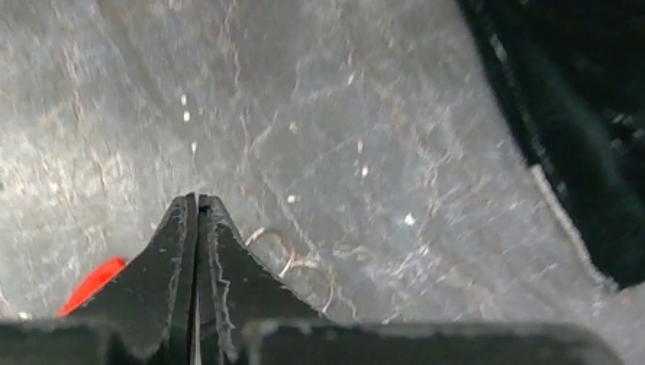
Prompt: What's the camera depth reading for the spot at pixel column 545, row 293? Tell me briefly.
Response: It's roughly 270 mm from the lens.

Prompt: What's the depth of the spot at pixel column 6, row 212 in this frame? Tell me briefly.
Response: It's about 238 mm away.

Prompt: Depth of the spot at pixel column 165, row 284 from the viewer? Tell me briefly.
Response: It's 91 mm away.

